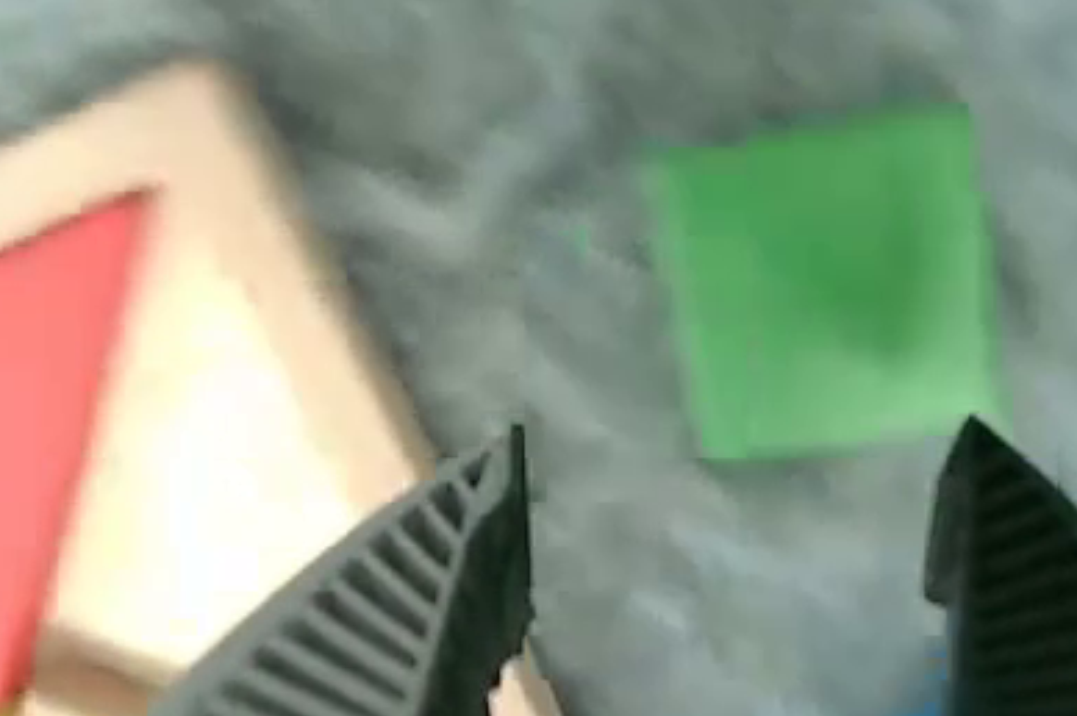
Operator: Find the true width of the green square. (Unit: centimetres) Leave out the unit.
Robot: 3.5
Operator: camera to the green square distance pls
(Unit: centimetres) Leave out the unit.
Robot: 13.8
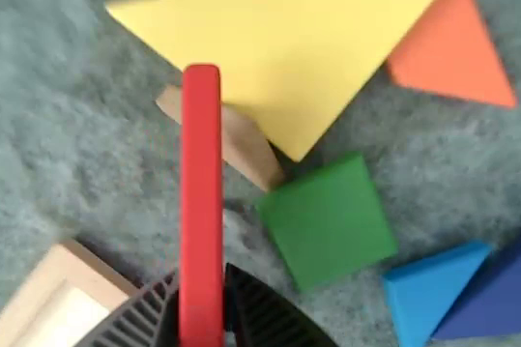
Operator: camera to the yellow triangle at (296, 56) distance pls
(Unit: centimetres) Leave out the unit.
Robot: 11.9
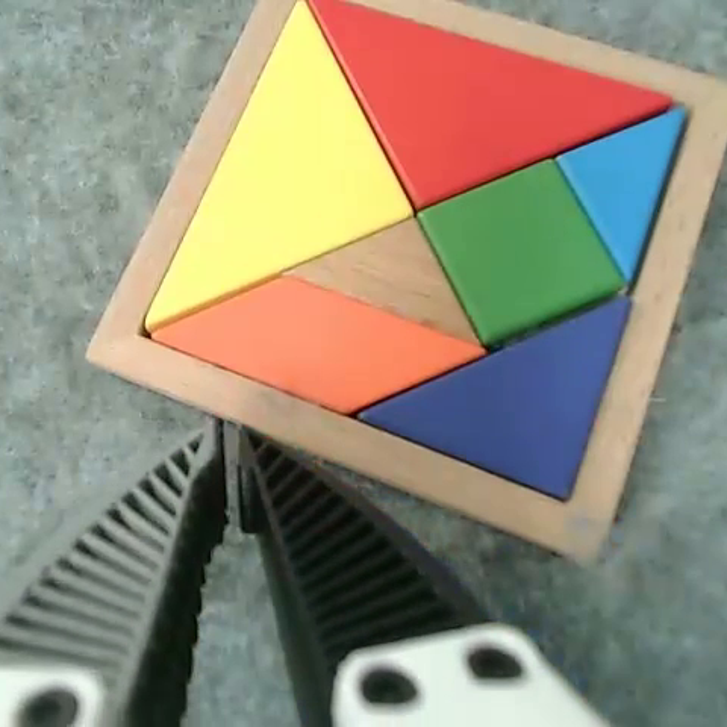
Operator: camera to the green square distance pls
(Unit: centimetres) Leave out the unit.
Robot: 15.5
